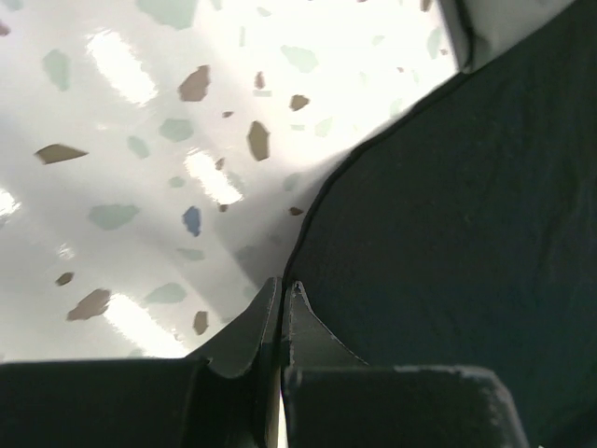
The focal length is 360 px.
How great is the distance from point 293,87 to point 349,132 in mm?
45

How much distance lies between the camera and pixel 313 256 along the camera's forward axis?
22.8 cm

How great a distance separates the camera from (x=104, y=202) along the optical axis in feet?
0.556

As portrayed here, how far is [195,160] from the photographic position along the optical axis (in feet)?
0.608

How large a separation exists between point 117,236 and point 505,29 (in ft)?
0.880

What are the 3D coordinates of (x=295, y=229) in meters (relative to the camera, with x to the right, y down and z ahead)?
(-0.006, 0.001, 0.220)

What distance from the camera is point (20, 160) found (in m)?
0.151

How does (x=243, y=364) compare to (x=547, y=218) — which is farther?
(x=547, y=218)

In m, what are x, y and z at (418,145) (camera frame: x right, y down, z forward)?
(0.078, -0.056, 0.249)

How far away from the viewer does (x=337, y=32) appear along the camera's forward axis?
21.0 centimetres

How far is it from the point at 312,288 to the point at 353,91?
0.125 meters

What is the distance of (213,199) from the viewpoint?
0.193 metres

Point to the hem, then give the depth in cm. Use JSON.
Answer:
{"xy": [314, 207], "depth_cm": 22.5}

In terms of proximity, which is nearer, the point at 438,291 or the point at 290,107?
the point at 290,107

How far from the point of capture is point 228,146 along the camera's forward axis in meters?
0.192

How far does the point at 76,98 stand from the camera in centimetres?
15.7

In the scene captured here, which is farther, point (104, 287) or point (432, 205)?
point (432, 205)

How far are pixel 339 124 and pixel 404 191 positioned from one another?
0.072 metres
